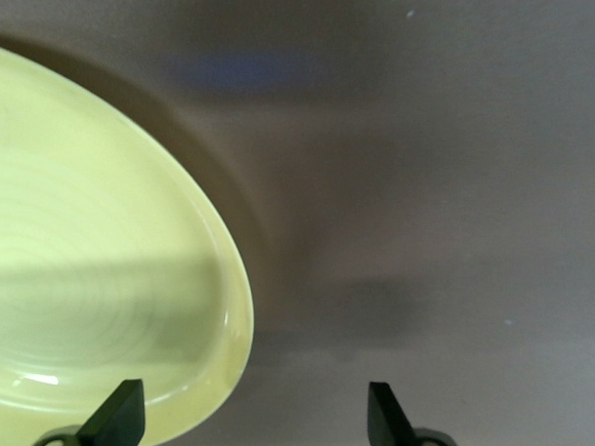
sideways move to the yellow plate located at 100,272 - Left by 2.5 in.
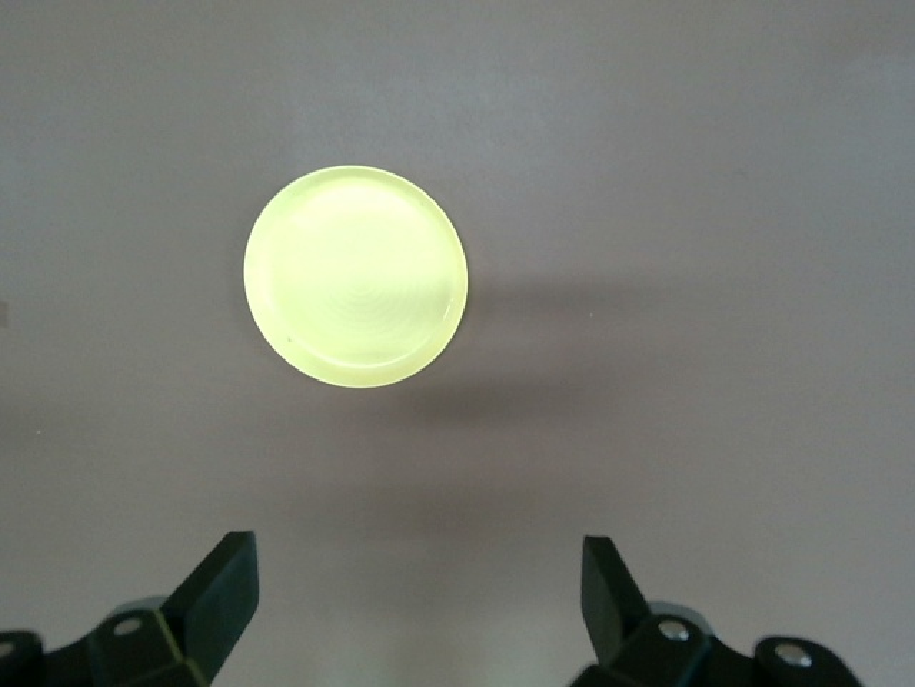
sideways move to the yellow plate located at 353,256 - Left by 3.1 in.
